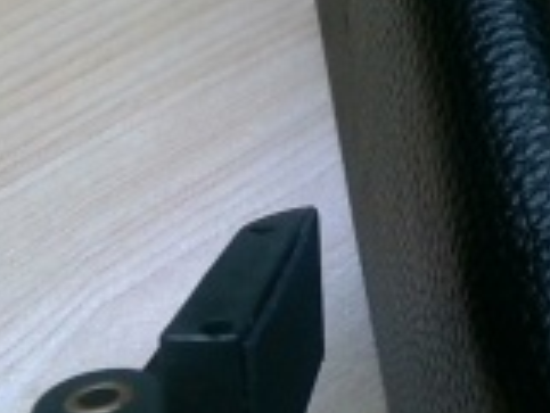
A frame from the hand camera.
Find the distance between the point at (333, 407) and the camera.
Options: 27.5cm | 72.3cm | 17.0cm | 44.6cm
17.0cm
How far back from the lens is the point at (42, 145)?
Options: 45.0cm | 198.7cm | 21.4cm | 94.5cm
21.4cm
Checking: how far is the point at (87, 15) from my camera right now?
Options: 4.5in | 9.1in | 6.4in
9.1in
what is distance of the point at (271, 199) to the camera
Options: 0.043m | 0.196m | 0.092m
0.196m
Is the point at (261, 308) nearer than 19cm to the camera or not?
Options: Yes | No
Yes
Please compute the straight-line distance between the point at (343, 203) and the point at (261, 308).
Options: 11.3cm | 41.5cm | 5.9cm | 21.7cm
11.3cm
